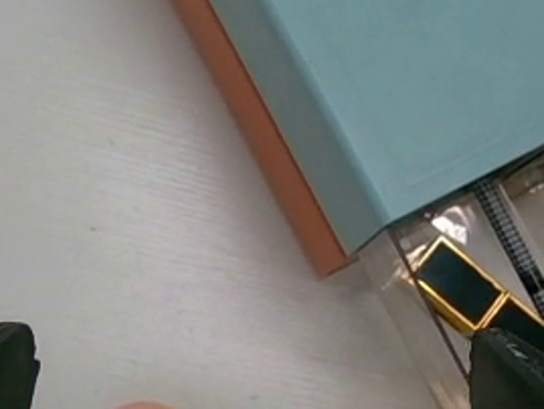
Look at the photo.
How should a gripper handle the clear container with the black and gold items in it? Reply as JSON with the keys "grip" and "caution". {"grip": "hold the clear walls gently and evenly", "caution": "keep it level so the items inside don't slide or spill"}
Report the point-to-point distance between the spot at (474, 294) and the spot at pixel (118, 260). Roughly 7.5 in
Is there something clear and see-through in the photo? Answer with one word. Yes
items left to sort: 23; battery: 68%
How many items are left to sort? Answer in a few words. 23 items
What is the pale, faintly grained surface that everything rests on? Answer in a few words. a white tabletop
